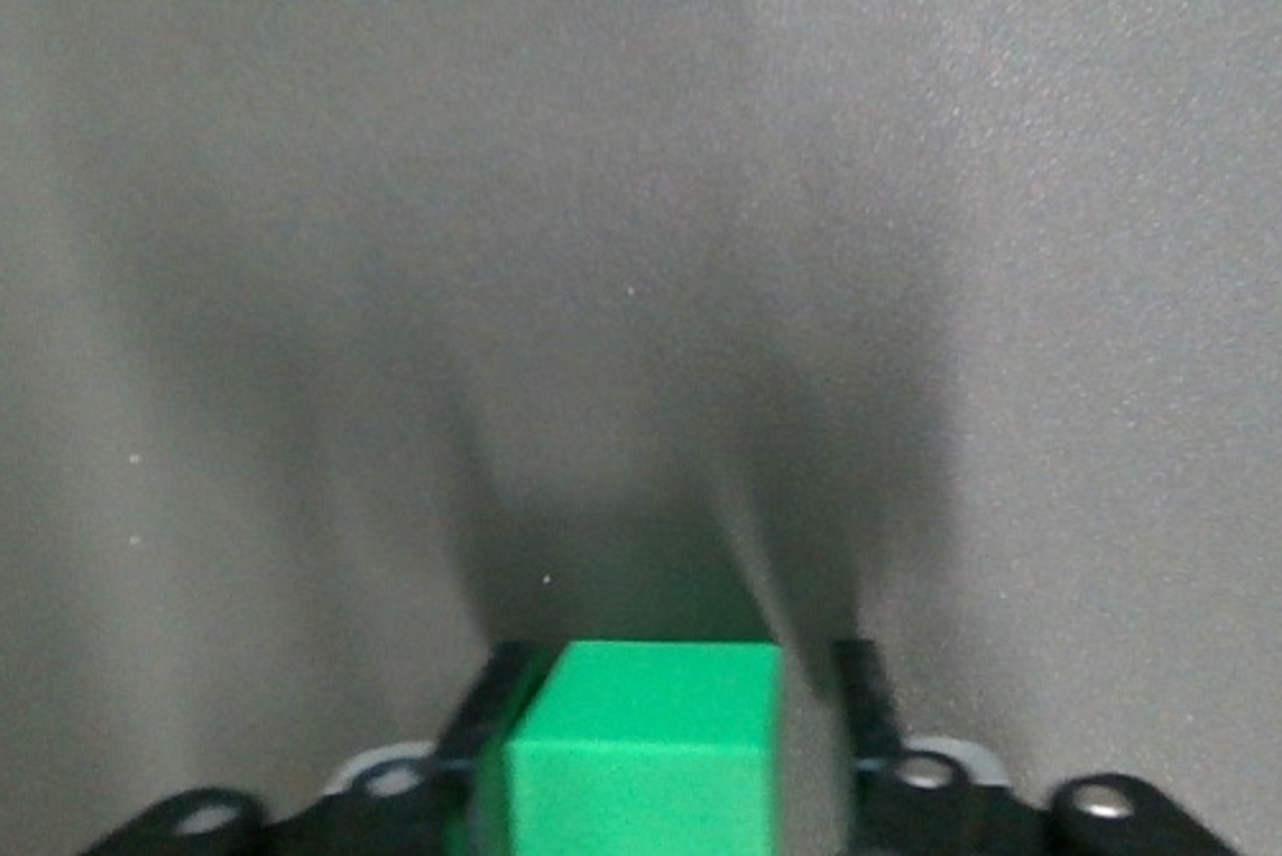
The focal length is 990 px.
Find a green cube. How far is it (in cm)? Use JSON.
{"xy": [644, 749], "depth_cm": 12.7}
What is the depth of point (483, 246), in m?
0.154
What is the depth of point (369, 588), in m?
0.162
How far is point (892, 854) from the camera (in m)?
0.095
